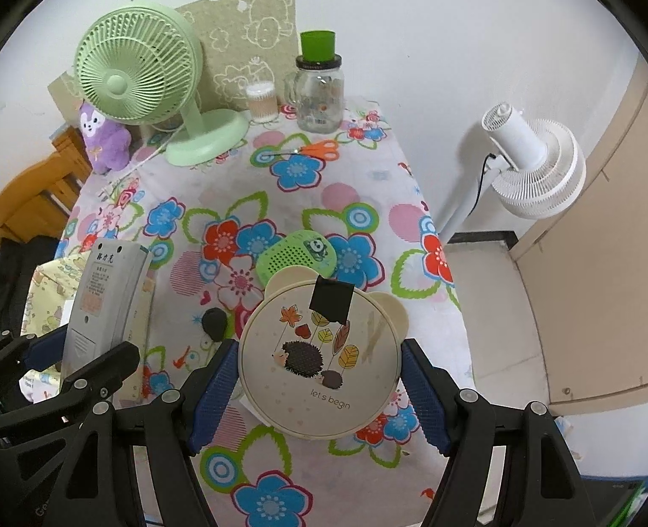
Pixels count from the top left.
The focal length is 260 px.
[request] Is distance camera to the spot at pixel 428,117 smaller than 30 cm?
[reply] Nope.
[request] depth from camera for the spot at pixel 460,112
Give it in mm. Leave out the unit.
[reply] 532
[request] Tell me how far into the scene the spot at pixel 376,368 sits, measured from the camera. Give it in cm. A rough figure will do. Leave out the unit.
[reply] 11
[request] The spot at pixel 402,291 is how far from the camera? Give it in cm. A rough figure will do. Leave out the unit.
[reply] 29
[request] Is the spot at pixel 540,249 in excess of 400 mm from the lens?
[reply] Yep.
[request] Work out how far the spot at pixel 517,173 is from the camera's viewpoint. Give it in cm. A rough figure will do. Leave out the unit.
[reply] 47
